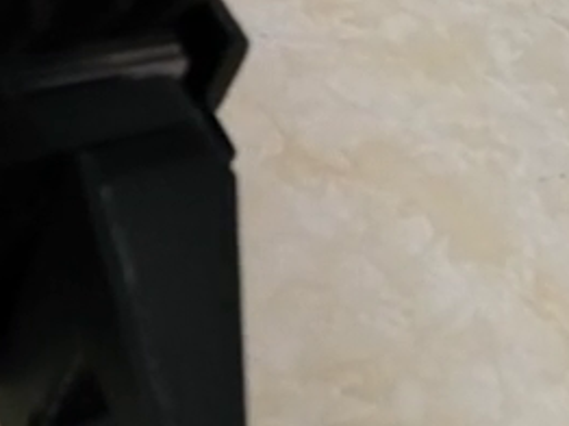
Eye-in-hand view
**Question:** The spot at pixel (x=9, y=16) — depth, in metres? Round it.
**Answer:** It's 0.09 metres away.

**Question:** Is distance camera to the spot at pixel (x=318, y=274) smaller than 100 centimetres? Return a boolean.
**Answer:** True

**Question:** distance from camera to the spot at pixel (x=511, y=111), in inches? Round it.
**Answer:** Around 21 inches.

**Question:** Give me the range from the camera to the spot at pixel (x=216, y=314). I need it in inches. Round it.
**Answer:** Approximately 5 inches.

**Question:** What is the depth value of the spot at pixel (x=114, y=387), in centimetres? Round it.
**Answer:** 13 centimetres or so.

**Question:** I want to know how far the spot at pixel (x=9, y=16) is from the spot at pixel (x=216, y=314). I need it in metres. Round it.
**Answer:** The distance is about 0.05 metres.

